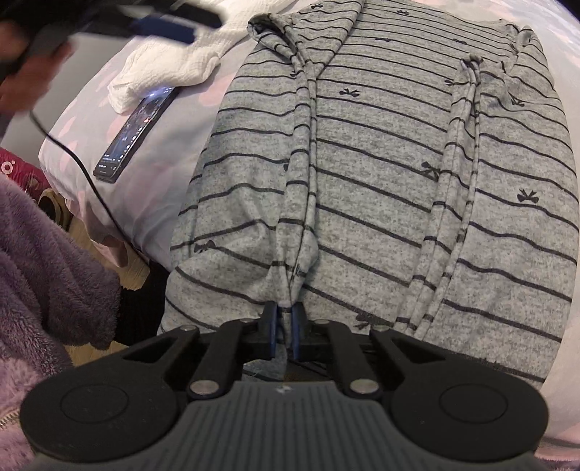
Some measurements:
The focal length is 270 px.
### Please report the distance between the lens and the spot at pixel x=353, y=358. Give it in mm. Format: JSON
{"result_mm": 69}

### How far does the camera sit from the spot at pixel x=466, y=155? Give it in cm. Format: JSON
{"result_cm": 15.6}

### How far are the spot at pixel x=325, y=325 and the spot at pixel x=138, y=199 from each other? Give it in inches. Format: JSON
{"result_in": 9.4}

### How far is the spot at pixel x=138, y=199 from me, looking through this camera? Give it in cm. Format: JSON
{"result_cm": 25.0}

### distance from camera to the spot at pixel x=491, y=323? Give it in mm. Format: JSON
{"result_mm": 120}

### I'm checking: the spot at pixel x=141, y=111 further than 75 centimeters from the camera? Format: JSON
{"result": false}

